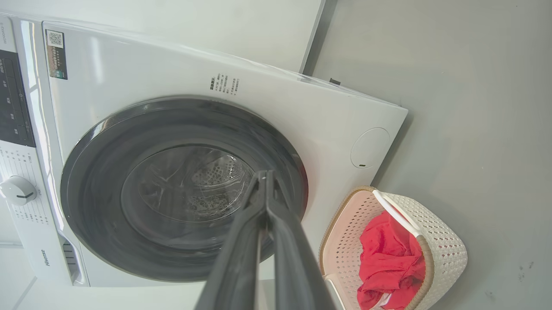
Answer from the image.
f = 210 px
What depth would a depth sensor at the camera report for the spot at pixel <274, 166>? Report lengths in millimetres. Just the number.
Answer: 432
